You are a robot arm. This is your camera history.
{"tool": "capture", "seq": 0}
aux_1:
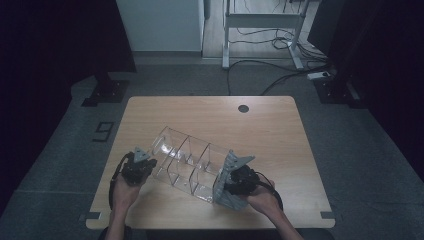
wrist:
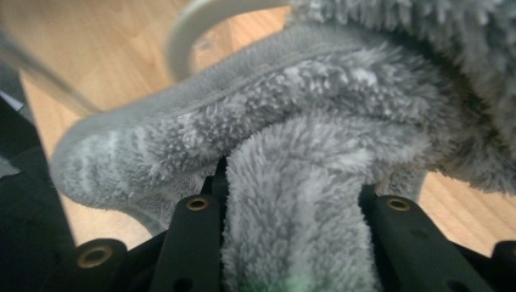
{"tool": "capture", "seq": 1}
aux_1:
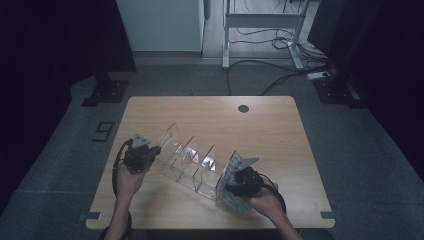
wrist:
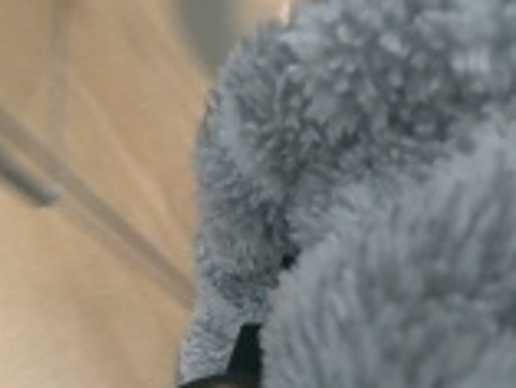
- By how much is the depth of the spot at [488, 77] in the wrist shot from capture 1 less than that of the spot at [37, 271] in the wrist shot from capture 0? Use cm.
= 15.9
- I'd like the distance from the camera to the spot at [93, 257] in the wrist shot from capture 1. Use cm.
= 19.5
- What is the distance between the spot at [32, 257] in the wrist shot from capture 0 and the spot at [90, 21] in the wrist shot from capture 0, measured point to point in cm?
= 21.7
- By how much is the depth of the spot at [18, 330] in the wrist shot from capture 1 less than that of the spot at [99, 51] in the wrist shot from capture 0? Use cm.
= 3.4
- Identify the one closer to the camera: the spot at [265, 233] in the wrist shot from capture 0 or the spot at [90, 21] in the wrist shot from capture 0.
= spot at [265, 233] in the wrist shot from capture 0
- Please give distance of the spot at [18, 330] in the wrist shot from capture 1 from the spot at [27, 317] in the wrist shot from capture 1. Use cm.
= 0.4
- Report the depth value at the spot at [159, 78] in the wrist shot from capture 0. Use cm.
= 20.9
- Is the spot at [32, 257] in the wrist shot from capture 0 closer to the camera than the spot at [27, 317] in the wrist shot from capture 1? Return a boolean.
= false
